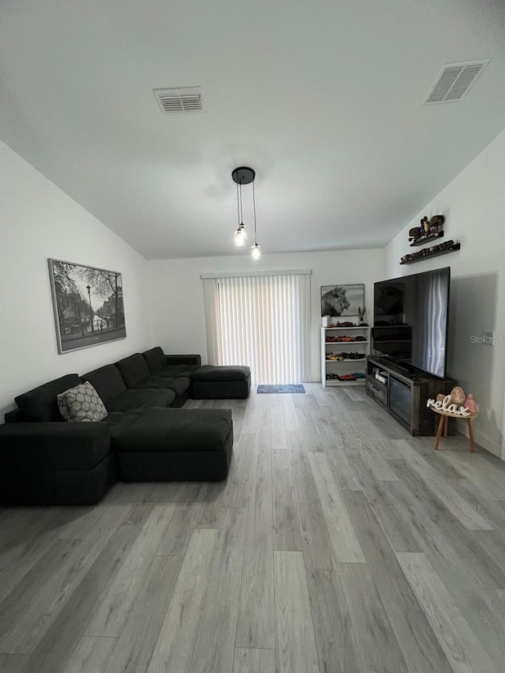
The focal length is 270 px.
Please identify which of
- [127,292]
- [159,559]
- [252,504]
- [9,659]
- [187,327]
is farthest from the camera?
[187,327]

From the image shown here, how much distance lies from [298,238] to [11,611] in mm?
4745

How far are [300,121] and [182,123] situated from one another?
95 centimetres

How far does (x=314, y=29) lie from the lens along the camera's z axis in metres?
1.59

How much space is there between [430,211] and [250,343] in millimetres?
3416

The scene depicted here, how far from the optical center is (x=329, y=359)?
16.3ft

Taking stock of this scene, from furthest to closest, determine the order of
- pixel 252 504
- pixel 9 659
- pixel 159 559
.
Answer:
pixel 252 504 → pixel 159 559 → pixel 9 659

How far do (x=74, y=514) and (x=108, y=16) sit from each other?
10.3 ft

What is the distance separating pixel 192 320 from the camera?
5.39 m

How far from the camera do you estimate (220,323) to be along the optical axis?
534 cm

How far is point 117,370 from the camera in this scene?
3.70 metres

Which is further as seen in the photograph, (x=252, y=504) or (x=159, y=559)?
(x=252, y=504)

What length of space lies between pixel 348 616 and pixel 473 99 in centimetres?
339

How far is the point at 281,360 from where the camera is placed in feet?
17.4

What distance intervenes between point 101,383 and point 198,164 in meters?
2.66

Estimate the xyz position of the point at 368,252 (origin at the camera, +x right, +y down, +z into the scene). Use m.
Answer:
(2.17, -1.56, 5.10)

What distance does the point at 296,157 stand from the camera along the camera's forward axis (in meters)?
2.63

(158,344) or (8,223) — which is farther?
(158,344)

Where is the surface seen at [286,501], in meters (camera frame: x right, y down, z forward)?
(0.25, 1.24, 2.02)

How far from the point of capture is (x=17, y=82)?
1.82 metres

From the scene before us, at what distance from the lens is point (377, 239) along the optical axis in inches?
182

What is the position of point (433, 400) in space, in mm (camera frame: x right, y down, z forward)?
(1892, 670, 2856)

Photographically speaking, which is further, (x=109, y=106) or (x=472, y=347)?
(x=472, y=347)
